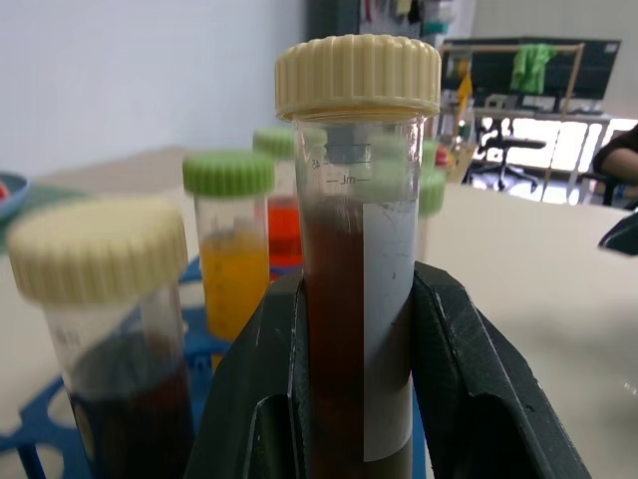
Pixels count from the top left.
> What is the distance between the point at <383, 339> and the dark brown tube at pixel <349, 299>, measured point to point in cm?
1
> Distance of the point at <356, 240> relative to the point at <117, 426> in cm?
8
> Is the separation between the point at <356, 240> and the camera under 20 centimetres? Reply YES or NO.
YES
> From this vantage point, how far off is the point at <266, 395> in cm?
6
> Let me know the depth of the dark brown tube at pixel <349, 299>. [cm]
8
> How far is the point at <309, 143> located from the point at <169, 403> in cm?
8
> Work out whether the point at <383, 339> or the point at <184, 372> is the more distant one.
point at <184, 372>
> Identify the one closer to the camera: the point at <117, 426> or the point at <309, 143>.
point at <309, 143>
